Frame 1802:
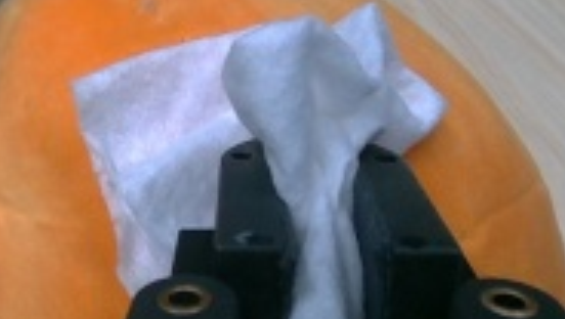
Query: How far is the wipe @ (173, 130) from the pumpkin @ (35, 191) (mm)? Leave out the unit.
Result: 22
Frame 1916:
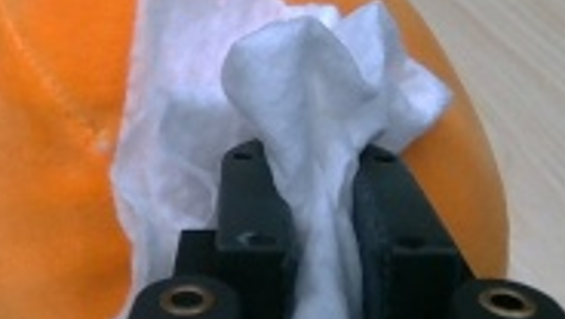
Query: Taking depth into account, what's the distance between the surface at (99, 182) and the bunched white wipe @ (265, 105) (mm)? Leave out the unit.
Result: 29
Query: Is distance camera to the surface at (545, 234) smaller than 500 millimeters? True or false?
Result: true
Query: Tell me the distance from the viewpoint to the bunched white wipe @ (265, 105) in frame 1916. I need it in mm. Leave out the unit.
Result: 92
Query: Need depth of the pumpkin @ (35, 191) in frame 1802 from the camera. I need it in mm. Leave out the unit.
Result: 97
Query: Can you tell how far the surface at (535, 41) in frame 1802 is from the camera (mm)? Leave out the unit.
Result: 255
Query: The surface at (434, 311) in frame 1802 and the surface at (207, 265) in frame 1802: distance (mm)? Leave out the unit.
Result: 26
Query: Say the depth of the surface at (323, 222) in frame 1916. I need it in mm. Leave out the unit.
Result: 90
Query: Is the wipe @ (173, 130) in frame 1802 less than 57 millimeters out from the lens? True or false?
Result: false
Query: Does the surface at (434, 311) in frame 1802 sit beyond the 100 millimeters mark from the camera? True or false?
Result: false
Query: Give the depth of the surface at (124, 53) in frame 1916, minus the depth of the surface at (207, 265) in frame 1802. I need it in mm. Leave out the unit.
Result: 26
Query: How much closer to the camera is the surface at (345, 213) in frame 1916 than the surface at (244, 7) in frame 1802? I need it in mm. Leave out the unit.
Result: 23
